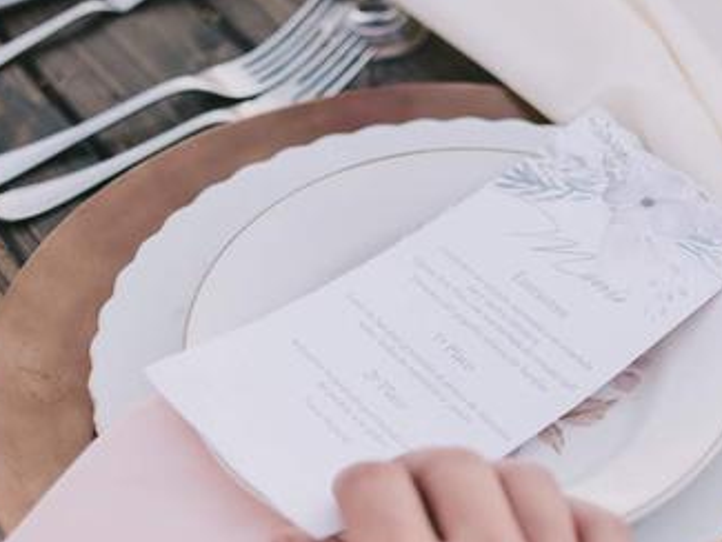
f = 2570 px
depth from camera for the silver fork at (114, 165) 102.1 cm
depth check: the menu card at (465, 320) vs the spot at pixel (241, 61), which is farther The spot at pixel (241, 61)
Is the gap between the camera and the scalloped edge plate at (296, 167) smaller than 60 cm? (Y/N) N
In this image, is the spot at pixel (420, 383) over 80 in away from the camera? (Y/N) N
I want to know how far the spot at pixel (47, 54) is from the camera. 110.9 cm
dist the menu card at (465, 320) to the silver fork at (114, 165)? 20.0 cm
